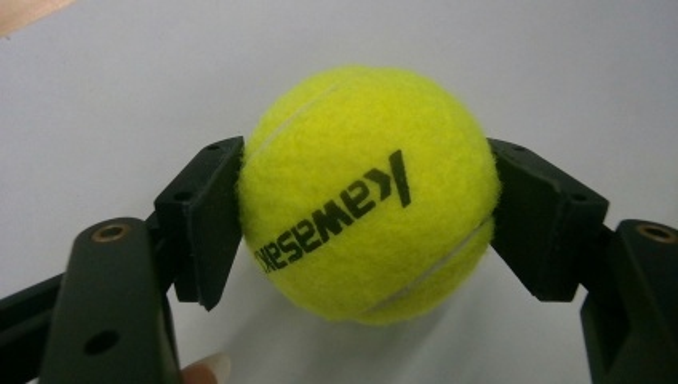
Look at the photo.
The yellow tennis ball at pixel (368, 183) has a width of 2.6 inches.
